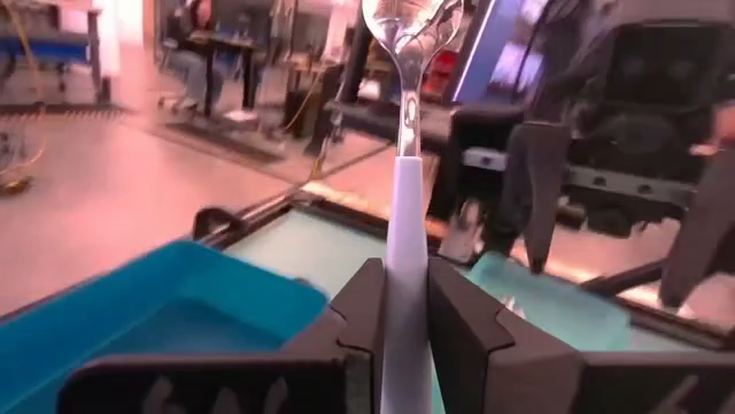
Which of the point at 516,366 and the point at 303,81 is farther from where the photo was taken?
the point at 303,81

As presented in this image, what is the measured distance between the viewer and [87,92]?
397.2 cm

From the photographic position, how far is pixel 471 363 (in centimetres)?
6.7

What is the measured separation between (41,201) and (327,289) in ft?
8.05

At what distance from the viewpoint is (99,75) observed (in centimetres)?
395.0

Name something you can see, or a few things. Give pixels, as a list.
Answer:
- spoon (404, 137)

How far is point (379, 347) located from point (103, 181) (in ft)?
9.96

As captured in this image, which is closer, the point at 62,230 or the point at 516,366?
the point at 516,366

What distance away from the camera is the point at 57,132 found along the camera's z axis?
9.965ft

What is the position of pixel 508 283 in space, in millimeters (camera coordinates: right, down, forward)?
(206, 109, 556)

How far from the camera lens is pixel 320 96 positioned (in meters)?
4.33

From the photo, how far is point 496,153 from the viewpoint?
8.53 inches

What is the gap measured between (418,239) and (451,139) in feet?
0.47

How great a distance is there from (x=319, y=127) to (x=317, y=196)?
12.255 feet

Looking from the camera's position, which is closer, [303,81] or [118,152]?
[118,152]

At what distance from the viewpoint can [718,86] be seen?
0.535ft

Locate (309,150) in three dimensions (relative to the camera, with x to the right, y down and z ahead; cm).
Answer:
(-68.8, -67.5, 417.6)

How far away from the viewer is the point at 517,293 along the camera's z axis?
1.801ft
